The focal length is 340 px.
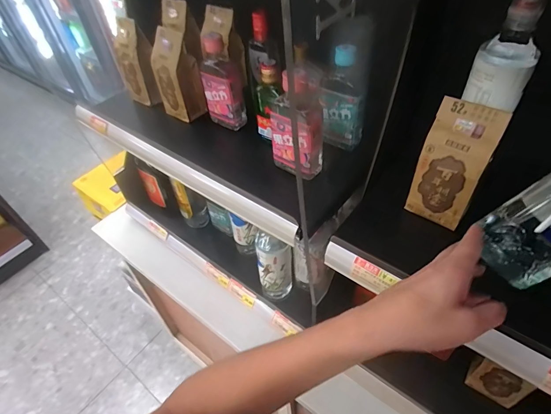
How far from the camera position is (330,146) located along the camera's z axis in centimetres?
56.3

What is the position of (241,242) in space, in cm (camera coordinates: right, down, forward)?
(-7.3, 7.7, 74.2)

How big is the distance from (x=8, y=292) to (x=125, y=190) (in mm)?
1167

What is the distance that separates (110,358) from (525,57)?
159.6cm

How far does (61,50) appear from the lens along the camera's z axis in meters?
2.364

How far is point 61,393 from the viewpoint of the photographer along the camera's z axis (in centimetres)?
134.1

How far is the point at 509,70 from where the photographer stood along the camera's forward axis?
38.4cm

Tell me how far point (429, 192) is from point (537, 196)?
12.0 centimetres

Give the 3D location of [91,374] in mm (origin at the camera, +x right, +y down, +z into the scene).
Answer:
(-723, 657, 1350)

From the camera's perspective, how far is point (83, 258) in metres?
1.733

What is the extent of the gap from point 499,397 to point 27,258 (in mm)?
1972

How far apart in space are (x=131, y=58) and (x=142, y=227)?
0.388 metres

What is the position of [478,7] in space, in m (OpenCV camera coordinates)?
(0.264, -0.260, 0.448)

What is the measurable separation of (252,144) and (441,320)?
45.6 centimetres

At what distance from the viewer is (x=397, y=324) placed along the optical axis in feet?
0.871

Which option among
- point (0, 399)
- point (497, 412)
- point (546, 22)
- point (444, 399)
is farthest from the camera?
point (0, 399)

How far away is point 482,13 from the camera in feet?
1.481

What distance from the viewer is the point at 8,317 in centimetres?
153.0

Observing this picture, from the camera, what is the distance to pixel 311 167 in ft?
1.597

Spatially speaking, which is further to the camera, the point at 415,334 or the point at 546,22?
the point at 546,22

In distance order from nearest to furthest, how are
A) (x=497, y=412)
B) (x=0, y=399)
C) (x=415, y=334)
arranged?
(x=415, y=334) → (x=497, y=412) → (x=0, y=399)

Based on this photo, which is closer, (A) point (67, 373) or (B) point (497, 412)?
(B) point (497, 412)

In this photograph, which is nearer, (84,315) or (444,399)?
(444,399)
